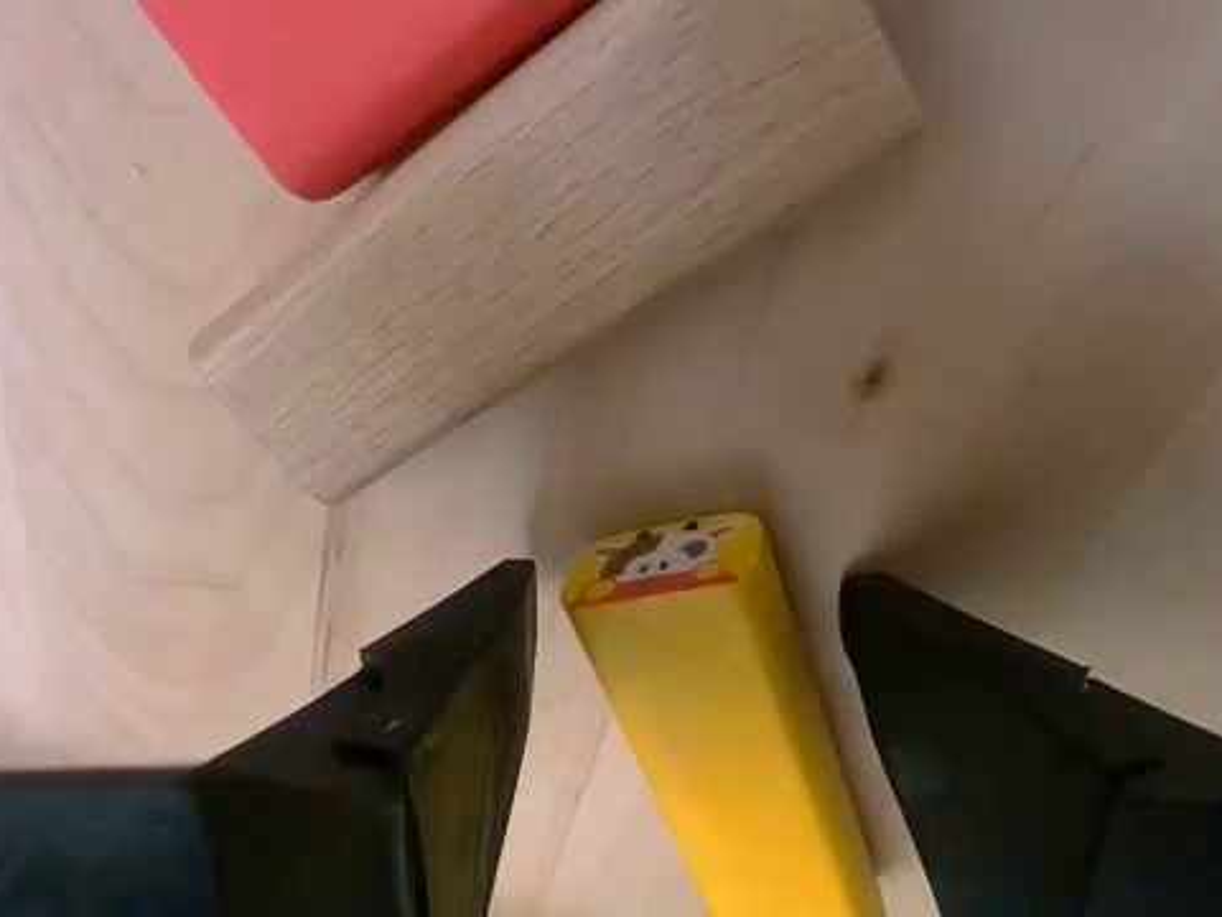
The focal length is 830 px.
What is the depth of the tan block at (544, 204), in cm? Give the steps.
Physical size ≈ 2.1 cm
Edges: (479, 100), (617, 318)
Size in pixels = √((617 - 479)² + (318 - 100)²) = 258 px
Depth = focal length · physical size / size in pixels = 830 · 2.1 / 258 = 6.8 cm
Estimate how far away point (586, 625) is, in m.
0.093
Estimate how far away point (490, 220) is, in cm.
7.1
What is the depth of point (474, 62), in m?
0.066
